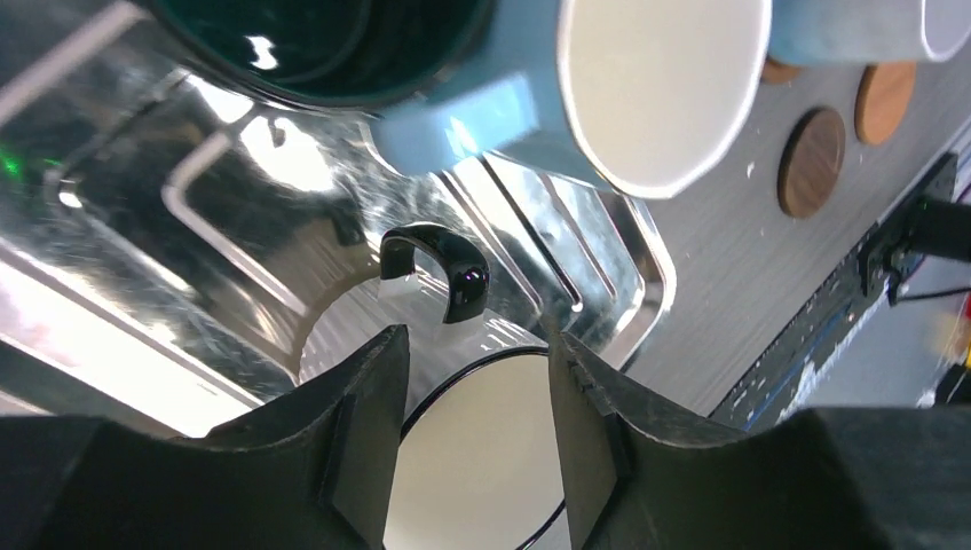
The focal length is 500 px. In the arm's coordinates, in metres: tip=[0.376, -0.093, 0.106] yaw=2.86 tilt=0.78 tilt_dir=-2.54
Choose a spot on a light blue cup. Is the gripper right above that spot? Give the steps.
Light blue cup: at (587, 94)
Spot straight below the gripper: (456, 323)
Gap right in the image ≈ 0.018 m
Gap up in the image ≈ 0.068 m
Image right, in the arm's axes = (cos(yaw), sin(yaw)) = (cos(2.86), sin(2.86)) = (-0.961, 0.278)
Image up, in the arm's axes = (-sin(yaw), cos(yaw)) = (-0.278, -0.961)
Move = gap right · image right + gap up · image up = 0.018 · (-0.961, 0.278) + 0.068 · (-0.278, -0.961) = (-0.036, -0.060) m
New position = tip + move = (0.376, -0.093) + (-0.036, -0.060) = (0.340, -0.153) m
Length of the move = √((-0.036)² + (-0.060)²) = 0.070 m
Lined up (within 0.02 m)? 0.070 ≥ 0.02, so no
